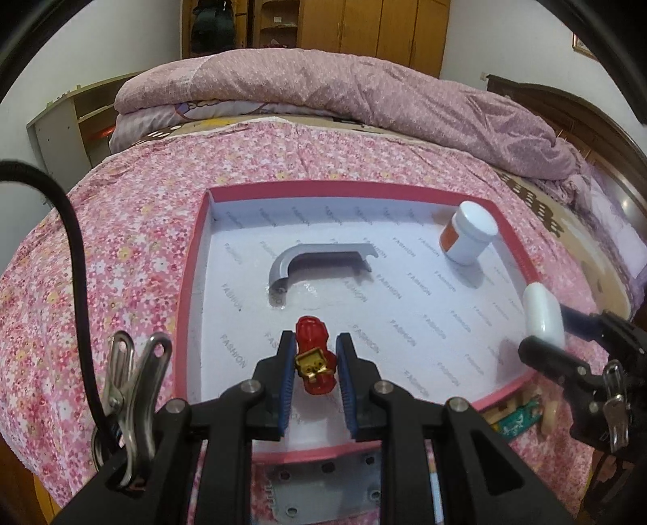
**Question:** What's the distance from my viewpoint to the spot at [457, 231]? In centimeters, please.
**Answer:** ~17.6 cm

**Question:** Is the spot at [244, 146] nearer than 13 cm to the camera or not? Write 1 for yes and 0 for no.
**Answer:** 0

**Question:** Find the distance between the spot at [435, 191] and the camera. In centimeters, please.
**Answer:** ~20.0 cm

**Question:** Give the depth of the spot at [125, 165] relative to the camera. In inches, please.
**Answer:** ~10.8 in

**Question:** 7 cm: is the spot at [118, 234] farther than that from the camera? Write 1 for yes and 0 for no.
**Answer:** 1

